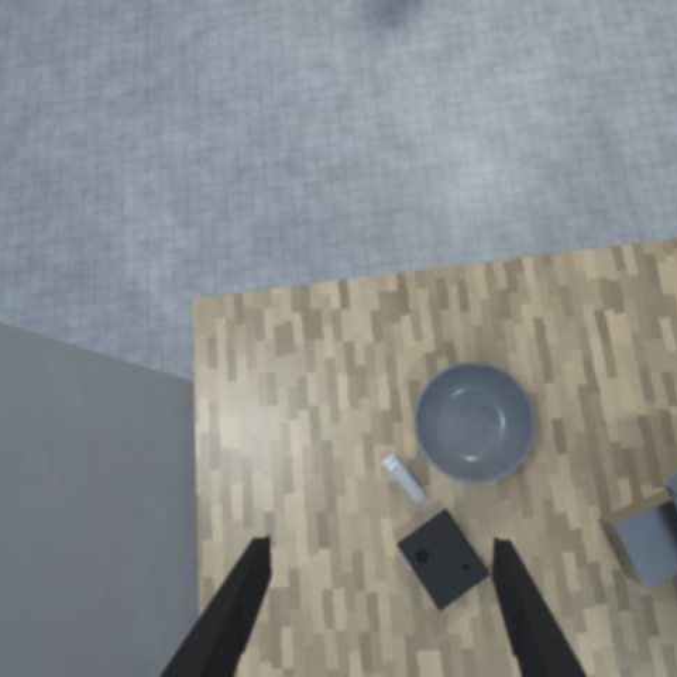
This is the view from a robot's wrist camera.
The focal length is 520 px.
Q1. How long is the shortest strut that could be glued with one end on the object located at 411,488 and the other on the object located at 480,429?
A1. 2.8 centimetres

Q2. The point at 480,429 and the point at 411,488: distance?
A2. 8.6 centimetres

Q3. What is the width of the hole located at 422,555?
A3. 1.2 centimetres

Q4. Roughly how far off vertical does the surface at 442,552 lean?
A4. 90 deg

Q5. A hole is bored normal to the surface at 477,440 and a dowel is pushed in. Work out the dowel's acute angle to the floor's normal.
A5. 0 deg

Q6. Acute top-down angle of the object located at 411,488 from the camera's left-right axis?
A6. 51 deg

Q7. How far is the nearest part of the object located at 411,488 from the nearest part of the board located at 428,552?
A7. 1.8 centimetres

